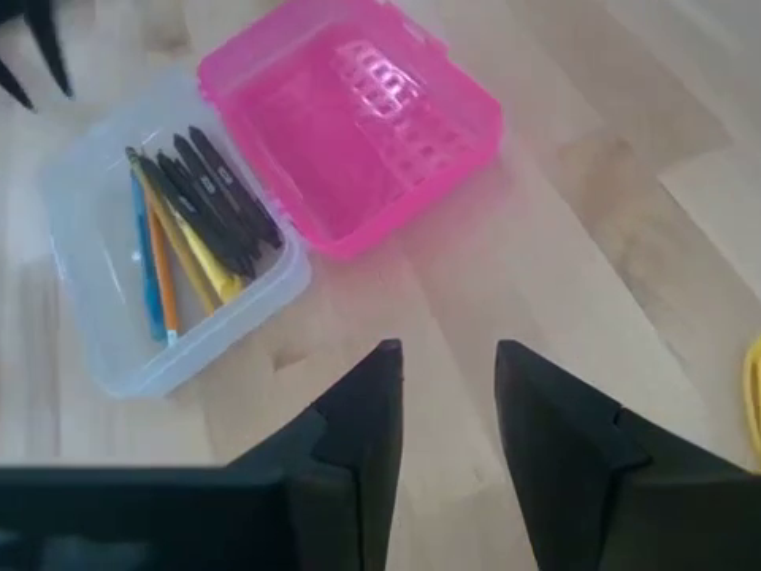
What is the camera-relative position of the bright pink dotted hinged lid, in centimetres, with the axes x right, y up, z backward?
-3.0, 11.3, -34.9
